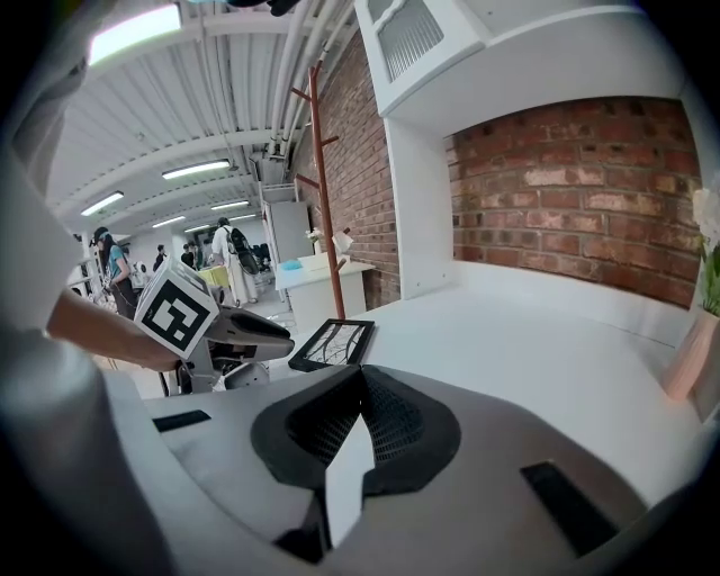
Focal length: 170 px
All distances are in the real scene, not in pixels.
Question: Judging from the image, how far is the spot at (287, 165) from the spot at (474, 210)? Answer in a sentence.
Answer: It comes to 362.7 cm.

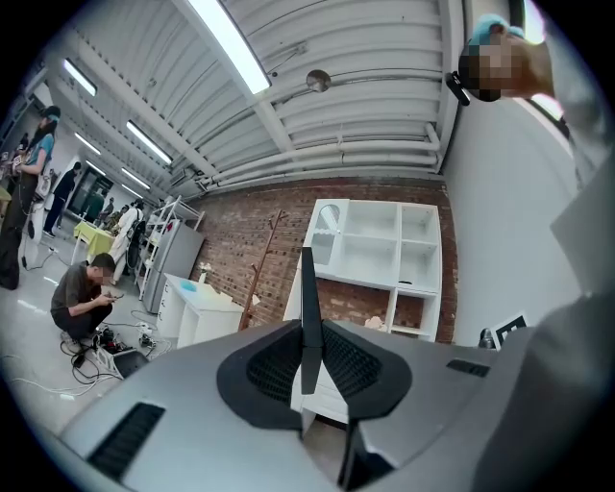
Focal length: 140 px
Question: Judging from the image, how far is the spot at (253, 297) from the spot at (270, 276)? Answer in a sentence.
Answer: It comes to 46.1 cm.

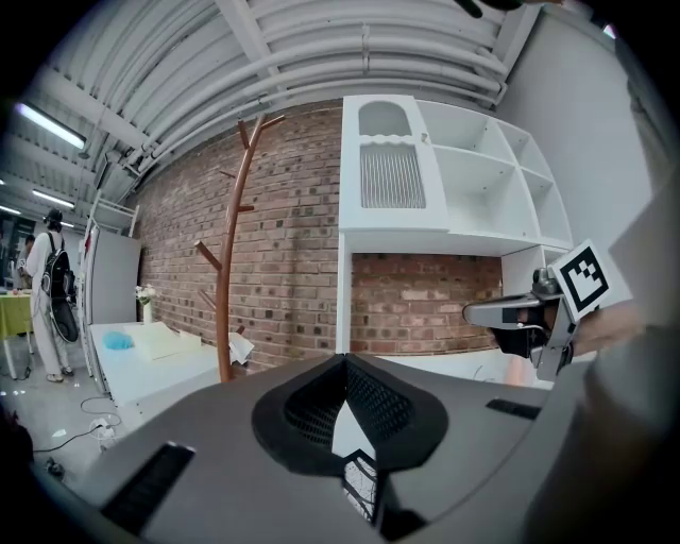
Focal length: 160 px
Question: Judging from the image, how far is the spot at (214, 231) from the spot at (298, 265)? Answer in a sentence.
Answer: It comes to 66.6 cm.

